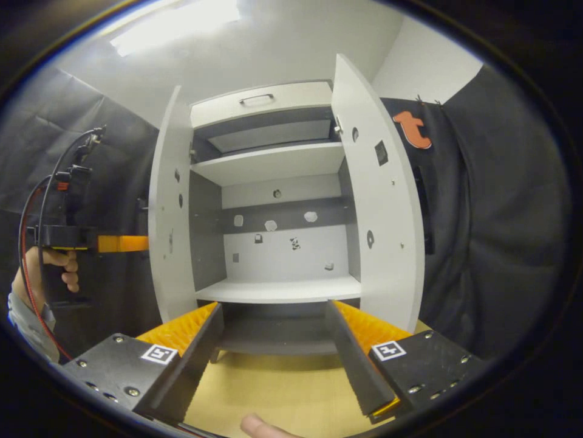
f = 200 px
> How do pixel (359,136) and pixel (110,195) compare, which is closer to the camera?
Pixel (359,136)
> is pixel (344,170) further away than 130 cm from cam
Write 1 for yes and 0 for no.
0
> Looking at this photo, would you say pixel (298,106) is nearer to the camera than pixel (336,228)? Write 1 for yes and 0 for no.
1
